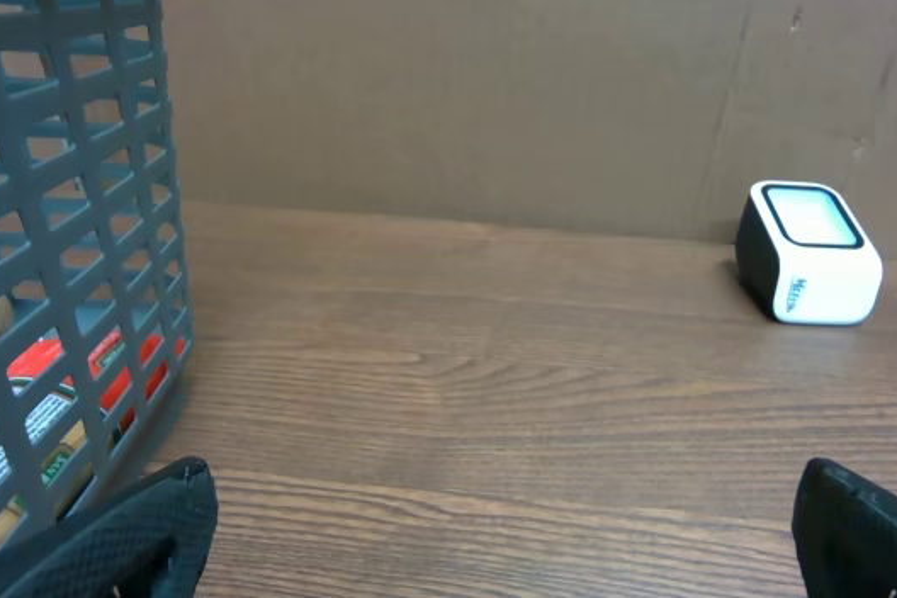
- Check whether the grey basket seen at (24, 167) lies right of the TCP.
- no
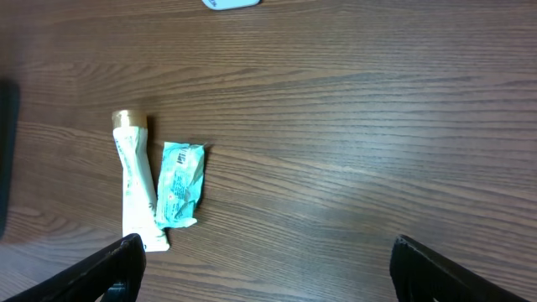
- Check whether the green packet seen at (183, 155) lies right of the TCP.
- no
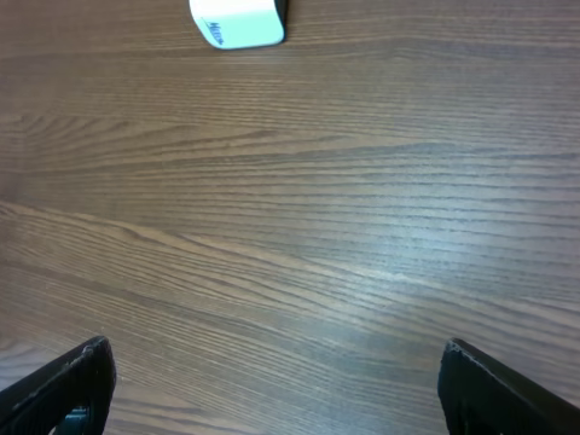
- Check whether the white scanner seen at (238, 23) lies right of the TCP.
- no
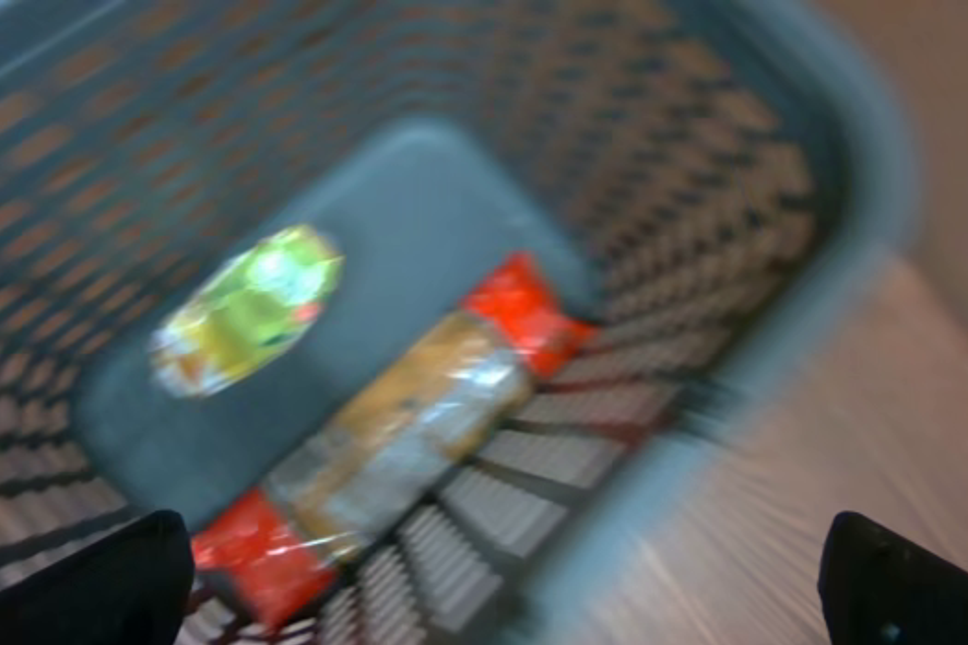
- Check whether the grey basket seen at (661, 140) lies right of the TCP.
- yes
